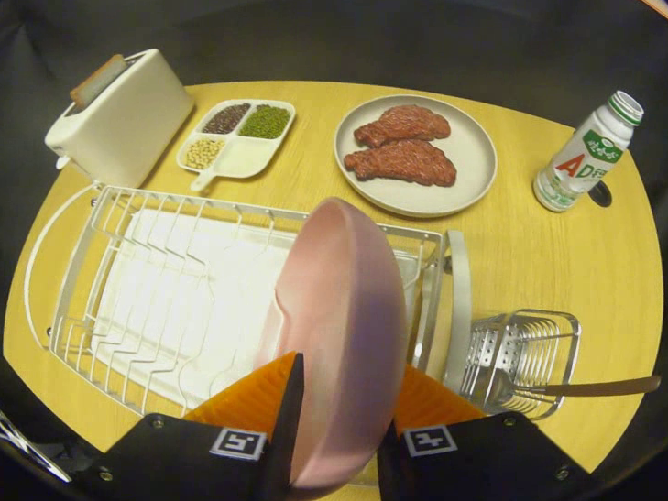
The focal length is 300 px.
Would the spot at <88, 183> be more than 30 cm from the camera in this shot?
Yes
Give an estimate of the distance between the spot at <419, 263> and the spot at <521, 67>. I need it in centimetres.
roughly 40.8 cm
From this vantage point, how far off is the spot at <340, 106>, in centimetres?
Roughly 41.8 cm from the viewpoint.
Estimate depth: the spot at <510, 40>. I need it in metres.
Close to 0.279 m.
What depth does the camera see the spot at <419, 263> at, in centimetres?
28.4 cm or so.
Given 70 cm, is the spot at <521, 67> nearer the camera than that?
Yes
